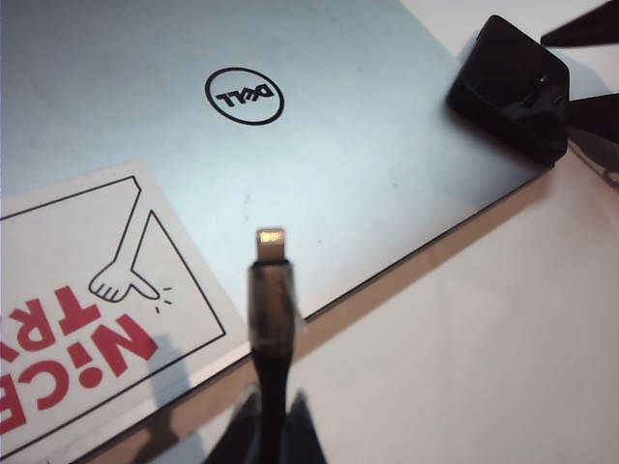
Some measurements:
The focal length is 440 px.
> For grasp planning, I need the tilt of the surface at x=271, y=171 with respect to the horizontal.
0 degrees.
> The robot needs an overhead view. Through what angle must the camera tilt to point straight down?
35 degrees.
